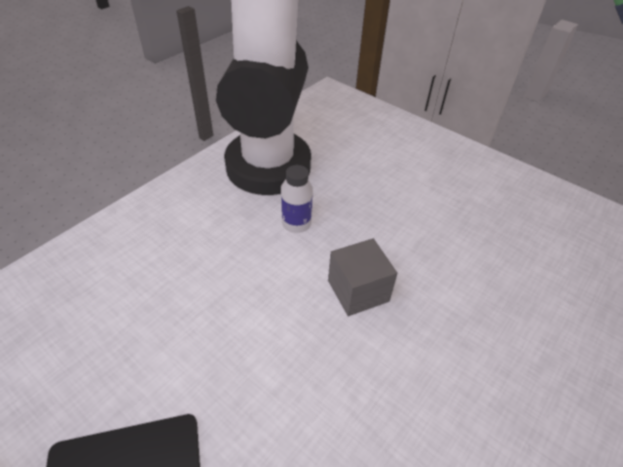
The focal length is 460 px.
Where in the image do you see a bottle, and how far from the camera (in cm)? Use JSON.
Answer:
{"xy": [297, 199], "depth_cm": 61.2}

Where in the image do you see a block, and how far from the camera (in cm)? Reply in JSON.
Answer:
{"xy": [361, 276], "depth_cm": 53.4}

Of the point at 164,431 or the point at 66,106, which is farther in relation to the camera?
the point at 66,106

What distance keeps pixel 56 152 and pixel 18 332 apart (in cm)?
186.5

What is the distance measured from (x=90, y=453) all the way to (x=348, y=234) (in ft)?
1.334

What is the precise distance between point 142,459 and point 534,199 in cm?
65.2

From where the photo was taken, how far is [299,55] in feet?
2.102

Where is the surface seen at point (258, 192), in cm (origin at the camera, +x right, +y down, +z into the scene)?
(-8.2, -6.4, 70.2)

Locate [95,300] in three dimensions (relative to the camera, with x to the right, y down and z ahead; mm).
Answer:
(-271, 84, 572)

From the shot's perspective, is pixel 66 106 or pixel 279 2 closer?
pixel 279 2

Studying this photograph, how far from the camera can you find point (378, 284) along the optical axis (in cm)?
54.0

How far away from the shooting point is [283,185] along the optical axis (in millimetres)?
619

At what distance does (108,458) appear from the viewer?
17.32 inches

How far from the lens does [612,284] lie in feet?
2.016

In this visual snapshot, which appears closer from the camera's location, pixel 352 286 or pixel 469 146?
pixel 352 286

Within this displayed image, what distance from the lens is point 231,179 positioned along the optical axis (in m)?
0.720

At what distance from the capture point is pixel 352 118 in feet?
2.843

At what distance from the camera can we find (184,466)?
43.7cm

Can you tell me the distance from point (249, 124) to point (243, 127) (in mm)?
12
